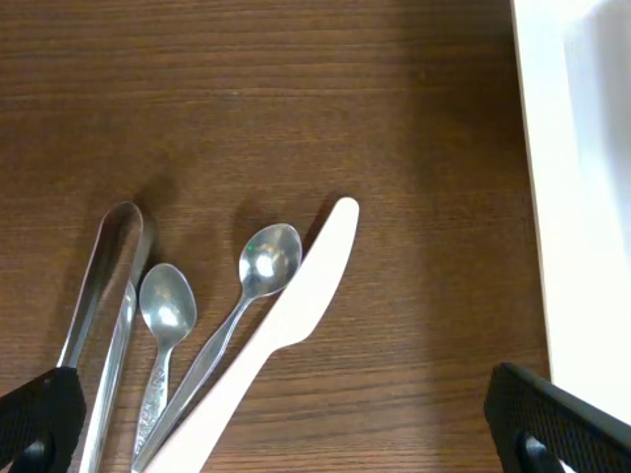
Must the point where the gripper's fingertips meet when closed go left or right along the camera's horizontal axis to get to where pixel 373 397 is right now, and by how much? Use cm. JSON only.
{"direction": "right", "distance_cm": 3.5}

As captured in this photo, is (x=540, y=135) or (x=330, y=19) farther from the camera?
(x=330, y=19)

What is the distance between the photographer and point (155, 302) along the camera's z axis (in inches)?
7.55

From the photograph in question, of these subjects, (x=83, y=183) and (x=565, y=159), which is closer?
(x=565, y=159)

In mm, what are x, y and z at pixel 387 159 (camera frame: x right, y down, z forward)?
(36, -39, 218)

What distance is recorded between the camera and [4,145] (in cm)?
21.1

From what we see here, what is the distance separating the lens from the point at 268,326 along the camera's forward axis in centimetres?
20.7

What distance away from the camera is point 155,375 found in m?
0.20

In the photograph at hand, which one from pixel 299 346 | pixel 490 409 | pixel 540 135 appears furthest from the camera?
pixel 299 346

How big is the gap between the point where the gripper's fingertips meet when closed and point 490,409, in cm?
4.7

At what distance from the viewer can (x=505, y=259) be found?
0.22 m

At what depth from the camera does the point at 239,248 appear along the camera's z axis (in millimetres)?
211

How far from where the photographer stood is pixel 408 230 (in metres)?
0.22

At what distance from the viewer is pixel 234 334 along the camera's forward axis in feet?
0.68

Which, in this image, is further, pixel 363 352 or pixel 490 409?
pixel 363 352

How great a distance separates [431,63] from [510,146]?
0.191 feet

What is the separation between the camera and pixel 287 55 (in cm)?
22.1

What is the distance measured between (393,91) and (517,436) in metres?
0.18

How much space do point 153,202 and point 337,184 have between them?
94 mm

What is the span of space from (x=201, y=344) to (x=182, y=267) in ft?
0.13

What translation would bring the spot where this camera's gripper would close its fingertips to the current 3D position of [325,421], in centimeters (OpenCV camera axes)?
(1.2, 5.5, 11.1)

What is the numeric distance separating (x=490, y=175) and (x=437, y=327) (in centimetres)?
8.1

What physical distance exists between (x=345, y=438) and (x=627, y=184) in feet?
0.61

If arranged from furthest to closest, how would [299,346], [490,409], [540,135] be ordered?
[299,346] → [540,135] → [490,409]

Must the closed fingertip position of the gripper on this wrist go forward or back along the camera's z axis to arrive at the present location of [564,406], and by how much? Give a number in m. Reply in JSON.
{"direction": "back", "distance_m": 0.021}

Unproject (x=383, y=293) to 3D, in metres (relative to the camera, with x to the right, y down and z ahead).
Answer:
(0.033, 0.028, 0.213)

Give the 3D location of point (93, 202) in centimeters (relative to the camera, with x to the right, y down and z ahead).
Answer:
(-11.3, -1.7, 21.0)
